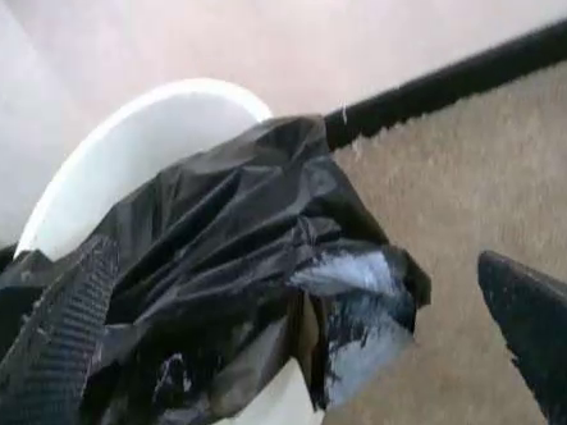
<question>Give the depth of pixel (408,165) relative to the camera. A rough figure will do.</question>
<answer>62 centimeters</answer>
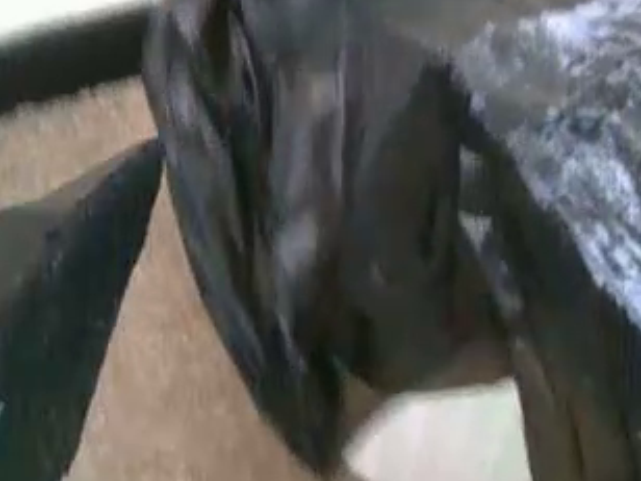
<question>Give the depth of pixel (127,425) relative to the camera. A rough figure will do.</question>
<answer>40 centimeters</answer>
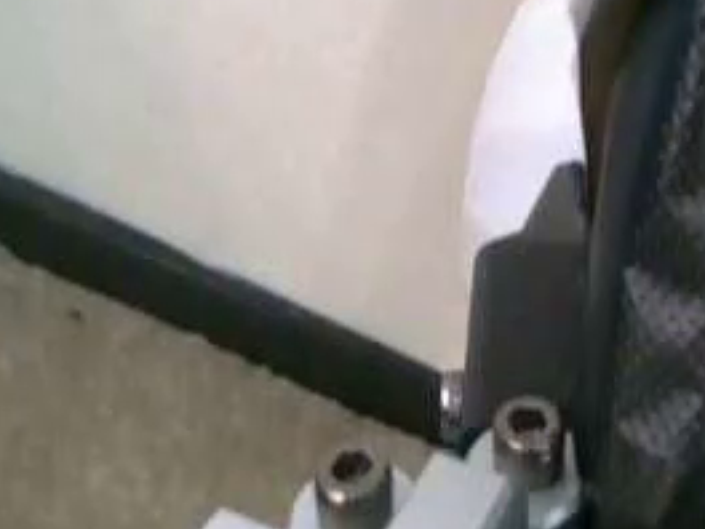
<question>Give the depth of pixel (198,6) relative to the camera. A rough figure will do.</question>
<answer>44 centimeters</answer>
